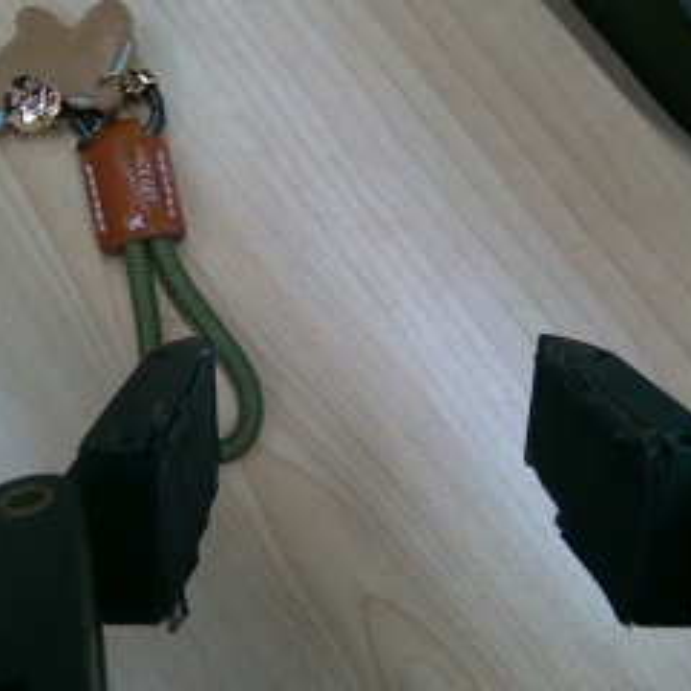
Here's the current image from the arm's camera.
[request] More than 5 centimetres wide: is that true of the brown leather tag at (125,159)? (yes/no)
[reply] No.
